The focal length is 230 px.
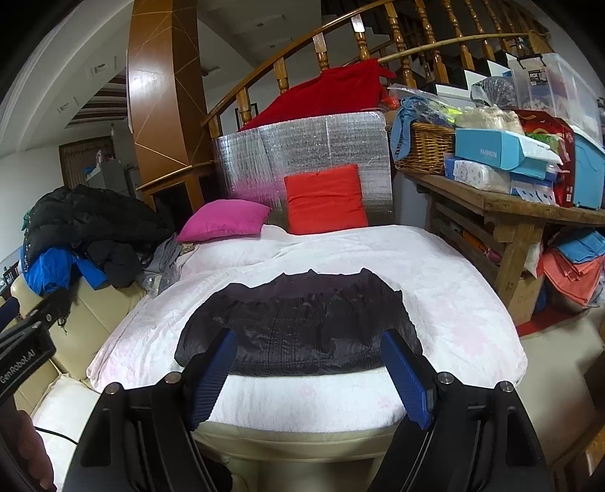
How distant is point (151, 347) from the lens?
0.512 metres

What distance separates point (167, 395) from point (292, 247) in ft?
2.945

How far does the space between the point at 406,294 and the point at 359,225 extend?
58.5 cm

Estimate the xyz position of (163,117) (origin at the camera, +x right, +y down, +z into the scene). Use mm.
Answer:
(-759, -794, 878)

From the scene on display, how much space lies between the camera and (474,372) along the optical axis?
0.322 meters

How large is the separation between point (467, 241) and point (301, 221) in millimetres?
830

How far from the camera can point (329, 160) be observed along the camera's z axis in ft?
3.800

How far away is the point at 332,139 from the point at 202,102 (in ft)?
2.828

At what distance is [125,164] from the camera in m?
3.413

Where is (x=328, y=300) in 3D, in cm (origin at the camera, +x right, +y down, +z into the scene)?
(4.9, 7.3, 49.4)

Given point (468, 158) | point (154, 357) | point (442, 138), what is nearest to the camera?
point (154, 357)

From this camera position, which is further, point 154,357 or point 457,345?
point 154,357

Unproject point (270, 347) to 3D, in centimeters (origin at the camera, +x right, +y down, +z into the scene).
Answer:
(-6.2, 14.4, 39.4)

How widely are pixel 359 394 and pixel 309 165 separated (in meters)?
1.134

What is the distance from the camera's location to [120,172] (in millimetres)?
3123

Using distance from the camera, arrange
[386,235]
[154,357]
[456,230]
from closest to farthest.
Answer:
[154,357]
[386,235]
[456,230]

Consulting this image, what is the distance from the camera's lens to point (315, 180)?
45.91 inches

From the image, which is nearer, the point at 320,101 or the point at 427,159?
the point at 427,159

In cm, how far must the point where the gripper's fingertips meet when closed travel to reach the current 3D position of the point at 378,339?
28.7

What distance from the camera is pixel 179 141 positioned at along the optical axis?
3.130 feet

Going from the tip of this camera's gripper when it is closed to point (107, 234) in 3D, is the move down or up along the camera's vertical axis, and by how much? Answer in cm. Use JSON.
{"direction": "up", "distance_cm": 15.2}

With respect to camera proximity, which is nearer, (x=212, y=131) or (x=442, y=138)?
(x=442, y=138)

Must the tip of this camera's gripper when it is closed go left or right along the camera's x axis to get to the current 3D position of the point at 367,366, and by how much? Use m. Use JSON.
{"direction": "right", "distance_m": 0.107}

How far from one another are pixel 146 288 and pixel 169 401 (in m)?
0.941

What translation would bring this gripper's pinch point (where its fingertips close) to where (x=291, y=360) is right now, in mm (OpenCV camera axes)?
(-25, 125, 247)

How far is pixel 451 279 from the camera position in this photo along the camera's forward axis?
0.579 meters

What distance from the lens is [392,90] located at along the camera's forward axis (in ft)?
2.201
